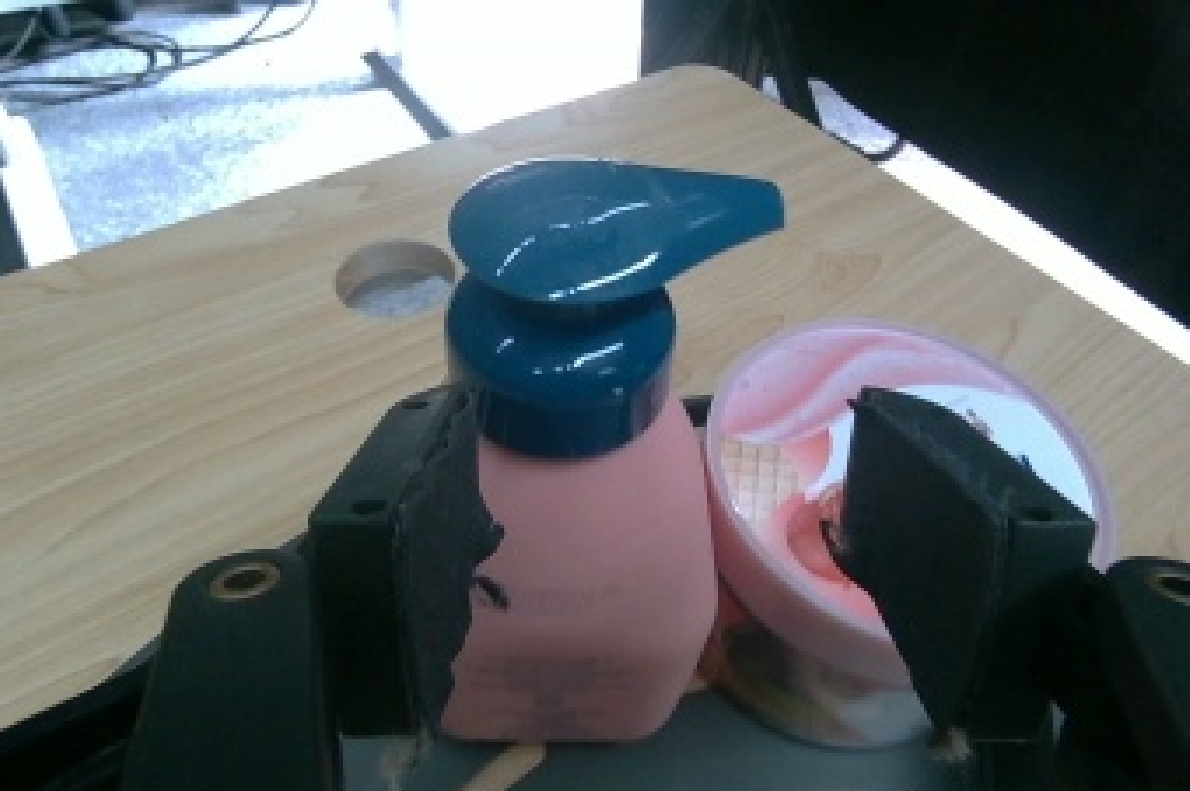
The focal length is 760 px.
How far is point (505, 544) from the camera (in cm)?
13.5
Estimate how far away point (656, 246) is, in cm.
11.2
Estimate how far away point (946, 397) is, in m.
0.196
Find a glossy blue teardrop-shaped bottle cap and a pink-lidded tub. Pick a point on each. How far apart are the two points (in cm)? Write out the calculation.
Glossy blue teardrop-shaped bottle cap: at (575, 232), depth ≈ 11.3 cm
Pink-lidded tub: at (803, 659), depth ≈ 17.4 cm
Gap across the image ≈ 9.7 cm
Depth gap = 17.4 - 11.3 = 6.1 cm
Distance = sqrt(gap across the image^2 + depth gap^2) = sqrt(9.7^2 + 6.1^2) = 11.5 cm
